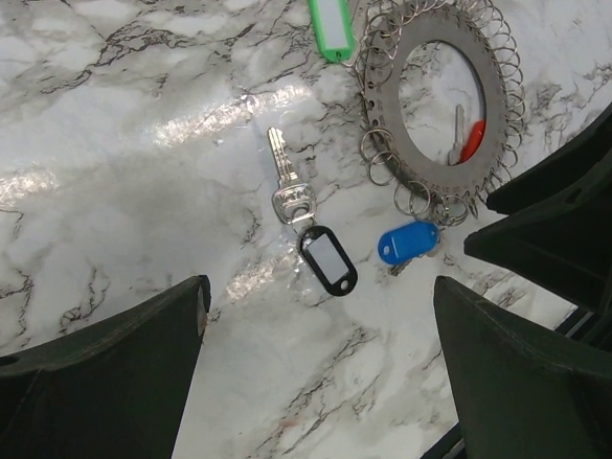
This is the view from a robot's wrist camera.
Operator: If the blue-tagged key at (414,239) is dragged toward the stiff silver key at (294,201), which side of the blue-tagged key at (414,239) trails, right or left? Answer in JSON.
Robot: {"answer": "right"}
Operator: After a horizontal mirror of the image, is the blue-tagged key at (414,239) found to the left or right of the stiff silver key at (294,201)? Answer in JSON.
Robot: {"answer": "left"}
